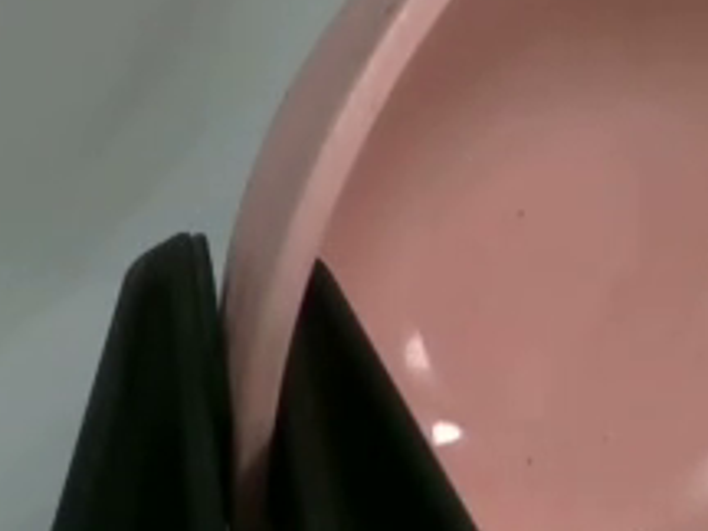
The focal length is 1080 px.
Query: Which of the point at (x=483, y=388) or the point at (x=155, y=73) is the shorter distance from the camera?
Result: point at (x=483, y=388)
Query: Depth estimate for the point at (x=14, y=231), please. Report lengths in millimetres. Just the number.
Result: 230
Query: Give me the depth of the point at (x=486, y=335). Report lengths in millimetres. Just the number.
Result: 179
